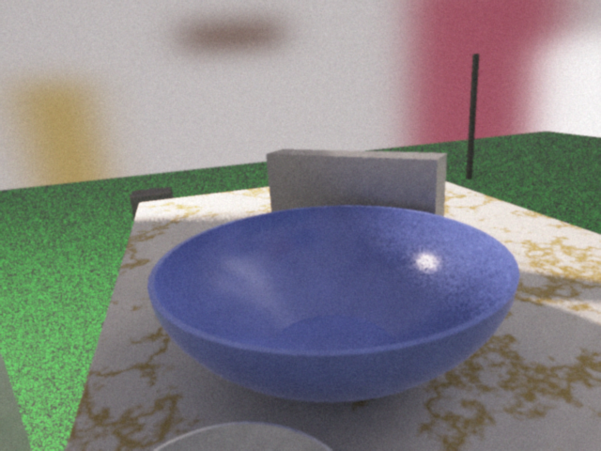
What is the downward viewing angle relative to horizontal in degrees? 18
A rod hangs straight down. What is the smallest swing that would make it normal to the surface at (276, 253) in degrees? 50
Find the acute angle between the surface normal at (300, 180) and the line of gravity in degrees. 90
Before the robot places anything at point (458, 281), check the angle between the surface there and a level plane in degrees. 48
